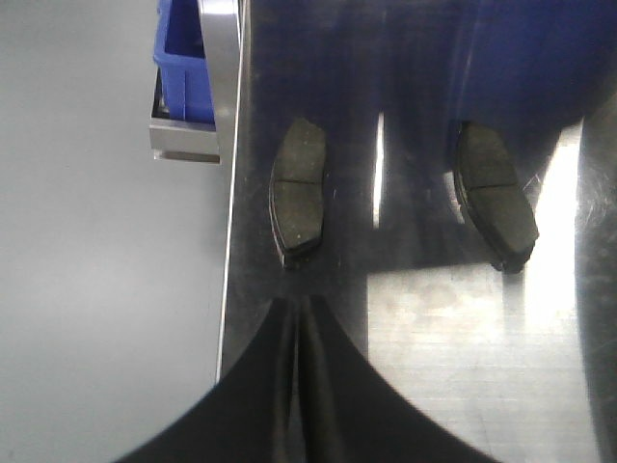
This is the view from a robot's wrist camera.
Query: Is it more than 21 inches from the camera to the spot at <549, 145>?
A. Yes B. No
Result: B. No
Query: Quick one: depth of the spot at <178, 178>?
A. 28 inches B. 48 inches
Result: B. 48 inches
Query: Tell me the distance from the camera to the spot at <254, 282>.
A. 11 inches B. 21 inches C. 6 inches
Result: A. 11 inches
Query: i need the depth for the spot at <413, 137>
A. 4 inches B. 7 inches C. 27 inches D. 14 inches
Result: D. 14 inches
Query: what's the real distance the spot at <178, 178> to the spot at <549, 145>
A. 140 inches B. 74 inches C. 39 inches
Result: C. 39 inches
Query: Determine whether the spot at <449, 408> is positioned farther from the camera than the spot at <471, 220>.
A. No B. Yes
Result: A. No
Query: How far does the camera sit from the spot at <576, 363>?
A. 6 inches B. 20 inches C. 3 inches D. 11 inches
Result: D. 11 inches
